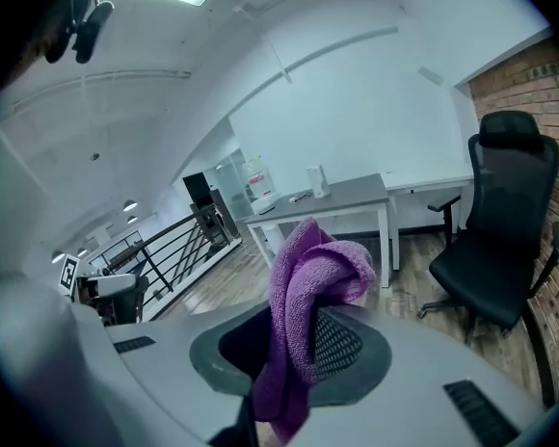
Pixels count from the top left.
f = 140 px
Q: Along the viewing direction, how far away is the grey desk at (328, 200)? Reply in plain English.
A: Around 3.2 ft.
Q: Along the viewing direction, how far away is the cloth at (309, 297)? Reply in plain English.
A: Around 0.3 ft.
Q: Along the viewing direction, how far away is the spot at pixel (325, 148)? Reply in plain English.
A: Around 4.5 ft.
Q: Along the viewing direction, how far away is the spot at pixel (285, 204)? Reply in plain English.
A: Around 4.6 ft.
